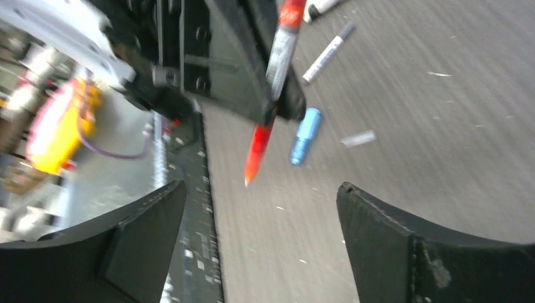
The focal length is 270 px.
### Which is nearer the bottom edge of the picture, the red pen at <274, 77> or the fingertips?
the fingertips

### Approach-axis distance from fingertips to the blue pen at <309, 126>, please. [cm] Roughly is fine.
20

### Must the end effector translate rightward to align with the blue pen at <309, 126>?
yes

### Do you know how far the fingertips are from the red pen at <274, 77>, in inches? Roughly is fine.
2

